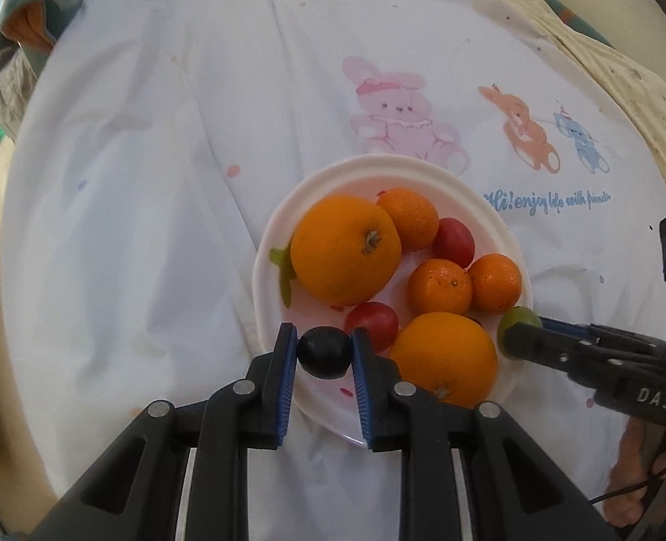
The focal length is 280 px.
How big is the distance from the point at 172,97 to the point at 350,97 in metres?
0.17

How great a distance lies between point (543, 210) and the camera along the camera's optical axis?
0.22 metres

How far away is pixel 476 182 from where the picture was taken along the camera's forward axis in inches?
8.76

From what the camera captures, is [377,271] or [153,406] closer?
[153,406]

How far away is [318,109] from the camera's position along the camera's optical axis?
0.711ft

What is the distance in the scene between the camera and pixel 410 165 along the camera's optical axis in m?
0.20

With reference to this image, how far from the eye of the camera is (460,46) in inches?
11.60

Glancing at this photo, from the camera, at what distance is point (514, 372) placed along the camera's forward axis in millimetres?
158

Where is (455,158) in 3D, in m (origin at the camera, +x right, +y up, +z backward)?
(0.113, 0.102, -0.228)

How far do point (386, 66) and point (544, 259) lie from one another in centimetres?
25.9

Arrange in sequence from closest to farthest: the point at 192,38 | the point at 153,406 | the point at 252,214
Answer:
the point at 153,406 < the point at 252,214 < the point at 192,38

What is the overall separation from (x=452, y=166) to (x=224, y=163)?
0.19m

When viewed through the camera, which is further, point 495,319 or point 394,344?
point 495,319

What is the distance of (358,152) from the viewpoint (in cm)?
21.4

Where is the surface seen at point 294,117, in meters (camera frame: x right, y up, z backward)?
(-0.031, 0.126, -0.209)

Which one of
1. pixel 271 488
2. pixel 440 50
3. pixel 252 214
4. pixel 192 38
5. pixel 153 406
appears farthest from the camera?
pixel 440 50

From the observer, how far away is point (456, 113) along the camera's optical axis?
245 millimetres

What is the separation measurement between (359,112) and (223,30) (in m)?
0.20

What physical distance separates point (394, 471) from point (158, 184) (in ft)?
0.81

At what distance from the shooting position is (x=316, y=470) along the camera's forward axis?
13.5cm

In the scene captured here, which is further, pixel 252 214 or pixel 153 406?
pixel 252 214

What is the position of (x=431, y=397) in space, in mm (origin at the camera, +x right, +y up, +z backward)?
(29, -38, -75)

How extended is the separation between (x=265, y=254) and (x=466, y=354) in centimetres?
11.9
